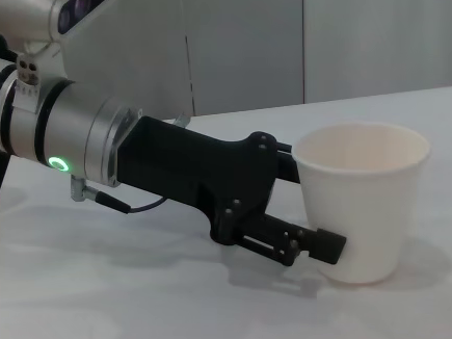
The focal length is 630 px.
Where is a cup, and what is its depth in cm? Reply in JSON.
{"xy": [362, 199], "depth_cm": 35.0}
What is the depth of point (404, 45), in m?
1.296
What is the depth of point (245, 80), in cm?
178.3
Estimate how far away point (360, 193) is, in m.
0.347
